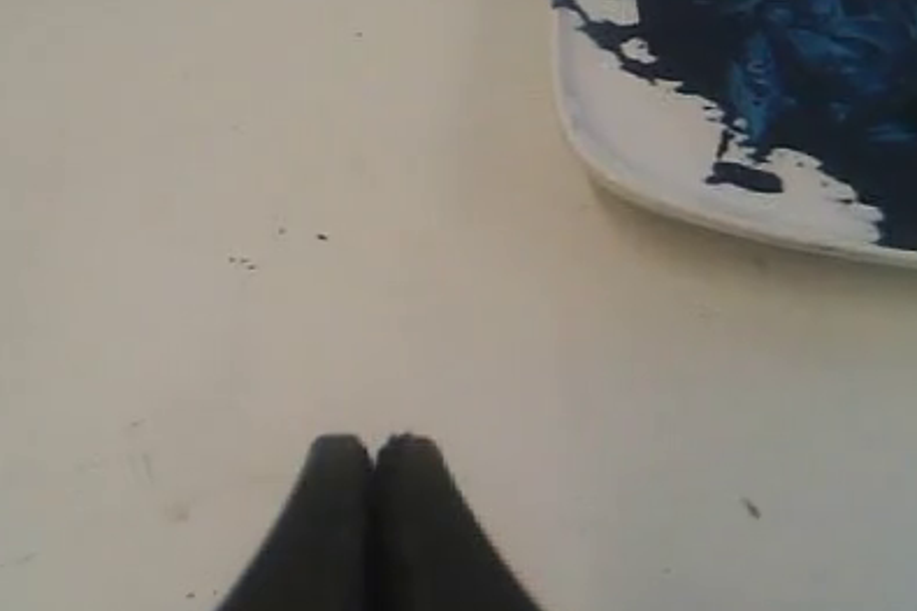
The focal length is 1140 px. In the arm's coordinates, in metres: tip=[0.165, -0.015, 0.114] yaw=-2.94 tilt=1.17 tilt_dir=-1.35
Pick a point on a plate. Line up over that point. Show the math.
Plate: pixel (618, 163)
Going straight down, the gripper lands: below the image
Gap right in the image ≈ 0.062 m
Gap up in the image ≈ 0.166 m
Image right, in the arm's axes = (cos(yaw), sin(yaw)) = (cos(-2.94), sin(-2.94)) = (-0.980, -0.200)
Image up, in the arm's axes = (-sin(yaw), cos(yaw)) = (0.200, -0.980)
Move = gap right × image right + gap up × image up = 0.062 × (-0.980, -0.200) + 0.166 × (0.200, -0.980) = (-0.028, -0.175) m
Target = tip + move = (0.165, -0.015) + (-0.028, -0.175) = (0.137, -0.190) m
Distance to move = √((-0.028)² + (-0.175)²) = 0.177 m
Already lined up (within 0.02 m)? 0.177 ≥ 0.02, so no
